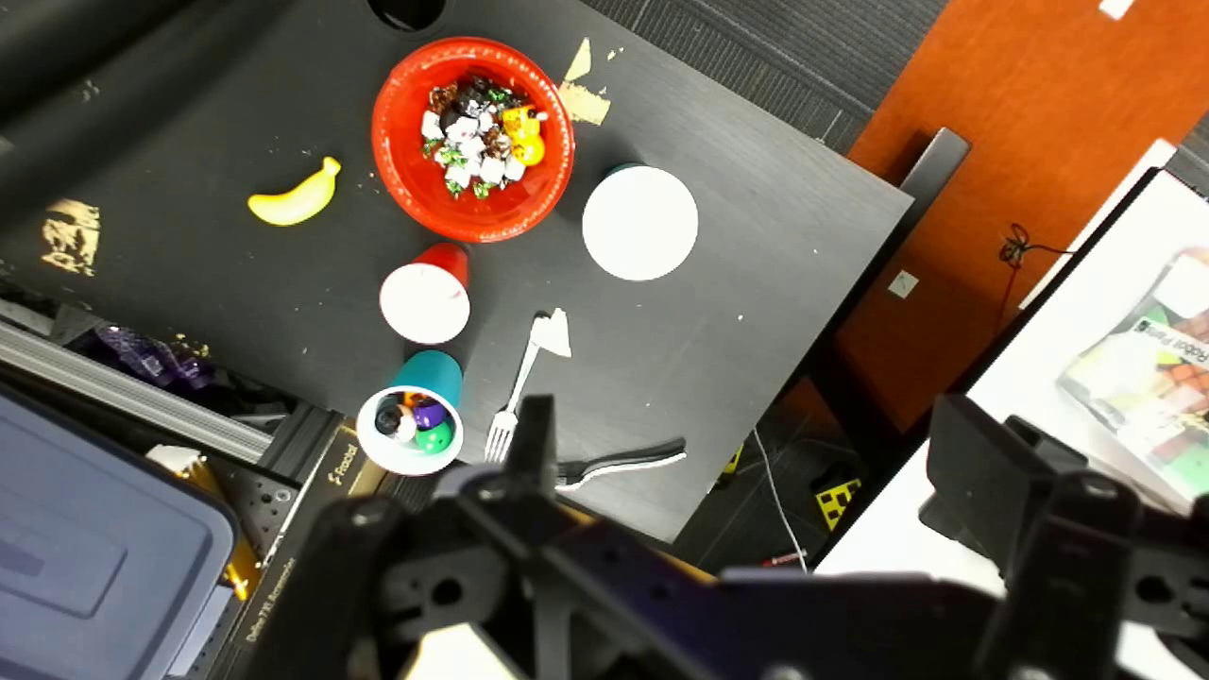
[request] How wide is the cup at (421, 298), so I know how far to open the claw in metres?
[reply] 0.078 meters
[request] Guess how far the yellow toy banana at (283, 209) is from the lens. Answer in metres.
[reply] 0.655 meters
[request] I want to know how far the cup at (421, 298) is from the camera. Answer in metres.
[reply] 0.639 meters
